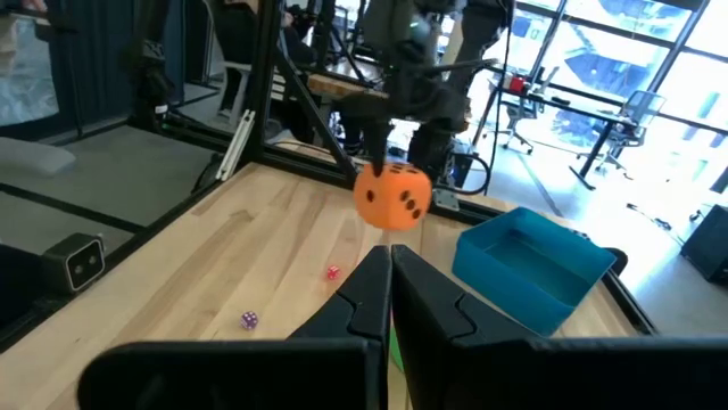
- the die at <393, 195> forward distance from tips along the approach axis: 14 in
